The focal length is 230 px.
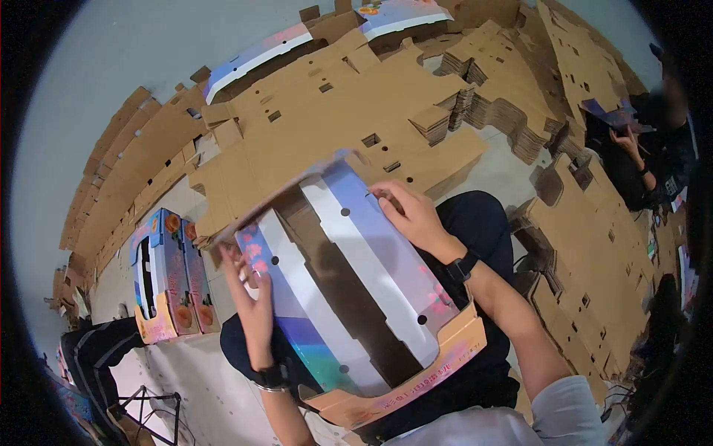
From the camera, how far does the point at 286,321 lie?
0.313 metres

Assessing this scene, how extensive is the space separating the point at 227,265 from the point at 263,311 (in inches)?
3.32

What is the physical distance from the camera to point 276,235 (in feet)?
1.161

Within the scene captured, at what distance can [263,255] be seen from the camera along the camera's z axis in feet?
1.143

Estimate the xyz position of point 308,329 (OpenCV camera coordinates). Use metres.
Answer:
(-0.073, 0.166, 0.304)

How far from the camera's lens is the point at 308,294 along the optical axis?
319mm

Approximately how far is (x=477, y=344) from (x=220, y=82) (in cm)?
99.2

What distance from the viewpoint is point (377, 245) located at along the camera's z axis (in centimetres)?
33.3

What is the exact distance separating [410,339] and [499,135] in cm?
71.6

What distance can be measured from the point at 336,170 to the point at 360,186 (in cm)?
5.3

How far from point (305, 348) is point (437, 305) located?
0.679ft

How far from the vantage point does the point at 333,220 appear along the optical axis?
13.82 inches

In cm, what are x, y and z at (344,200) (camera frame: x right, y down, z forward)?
(-2.1, -2.7, 36.2)

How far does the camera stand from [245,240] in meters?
0.367

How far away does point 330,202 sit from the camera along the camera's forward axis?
1.185ft

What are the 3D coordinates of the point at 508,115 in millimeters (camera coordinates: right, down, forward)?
(509, -344, 587)

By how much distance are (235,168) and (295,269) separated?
1.233 ft

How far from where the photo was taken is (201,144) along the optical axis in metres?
0.830
